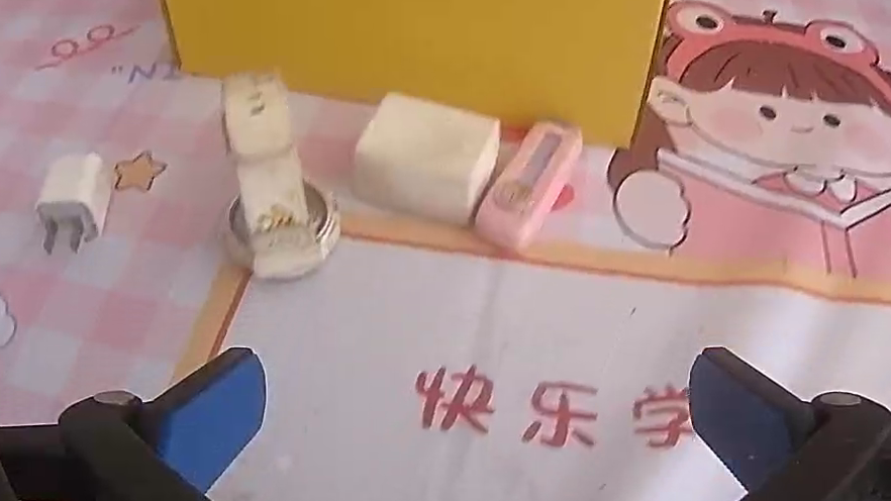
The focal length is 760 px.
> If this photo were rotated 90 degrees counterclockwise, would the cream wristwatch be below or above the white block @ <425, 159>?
below
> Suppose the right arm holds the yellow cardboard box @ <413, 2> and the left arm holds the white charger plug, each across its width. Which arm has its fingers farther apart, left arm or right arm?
right arm
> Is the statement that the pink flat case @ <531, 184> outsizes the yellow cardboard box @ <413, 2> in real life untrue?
yes
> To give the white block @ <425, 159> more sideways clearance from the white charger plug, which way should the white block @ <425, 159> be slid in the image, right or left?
right
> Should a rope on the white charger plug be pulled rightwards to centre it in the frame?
yes
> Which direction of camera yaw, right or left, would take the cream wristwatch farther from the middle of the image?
right
